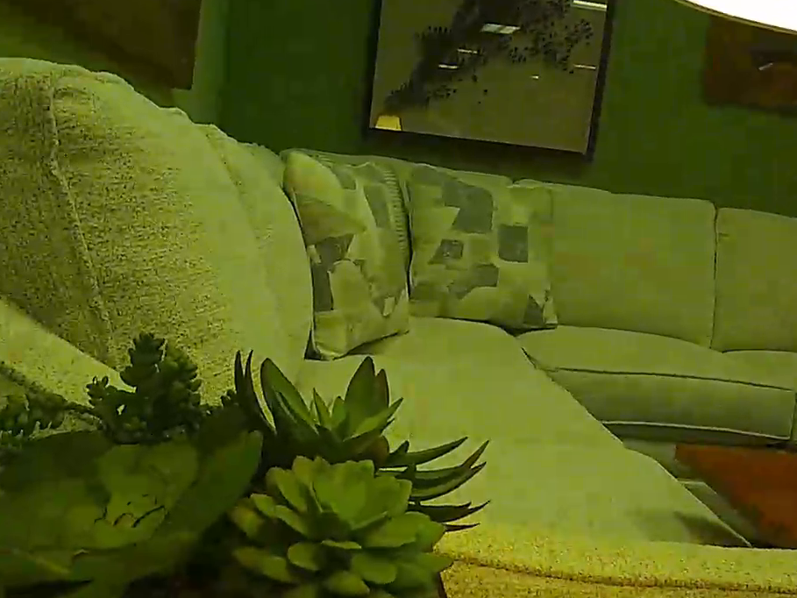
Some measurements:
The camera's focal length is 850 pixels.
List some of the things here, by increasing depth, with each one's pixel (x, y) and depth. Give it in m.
patterned throw pillow: [351, 216]; 1.788 m
patterned throw pillow: [481, 244]; 2.259 m

